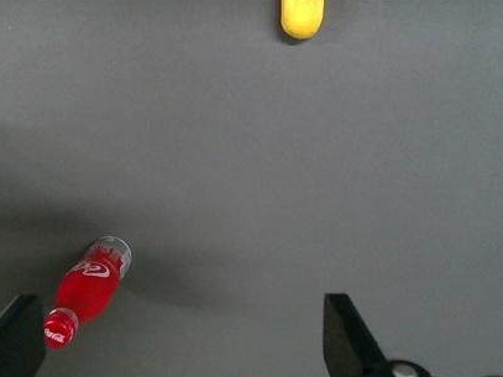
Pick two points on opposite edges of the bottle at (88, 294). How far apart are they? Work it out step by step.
Physical size ≈ 4.9 cm
Edges: (63, 280), (106, 305)
Apparent size = sqrt((106 - 63)^2 + (305 - 280)^2) = 50 px
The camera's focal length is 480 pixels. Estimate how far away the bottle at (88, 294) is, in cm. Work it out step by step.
Depth = focal length * physical size / apparent size = 480 * 4.9 / 50 = 47.0 cm
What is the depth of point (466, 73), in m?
0.552
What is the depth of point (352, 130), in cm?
56.4
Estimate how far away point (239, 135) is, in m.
0.568
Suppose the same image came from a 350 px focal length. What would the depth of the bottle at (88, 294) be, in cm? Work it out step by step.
Depth = focal length * physical size / apparent size = 350 * 4.9 / 50 = 34.3 cm
